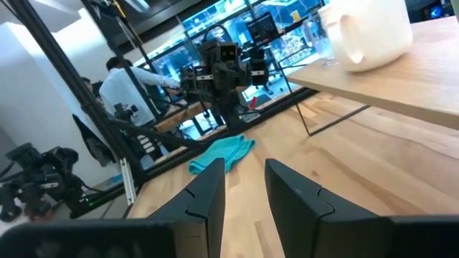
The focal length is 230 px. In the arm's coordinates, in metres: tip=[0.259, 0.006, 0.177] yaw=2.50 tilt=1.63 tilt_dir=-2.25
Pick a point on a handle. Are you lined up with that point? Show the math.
Handle: pixel (349, 54)
Where the gripper would land if it went straight down: below the image
Gap right in the image ≈ 0.136 m
Gap up in the image ≈ 0.171 m
Image right, in the arm's axes = (cos(yaw), sin(yaw)) = (cos(2.50), sin(2.50)) = (-0.801, 0.598)
Image up, in the arm's axes = (-sin(yaw), cos(yaw)) = (-0.598, -0.801)
Move = gap right · image right + gap up · image up = 0.136 · (-0.801, 0.598) + 0.171 · (-0.598, -0.801) = (-0.211, -0.056) m
Target = tip + move = (0.259, 0.006) + (-0.211, -0.056) = (0.048, -0.050) m
Length of the move = √((-0.211)² + (-0.056)²) = 0.218 m
Lined up (within 0.02 m)? 0.218 ≥ 0.02, so no
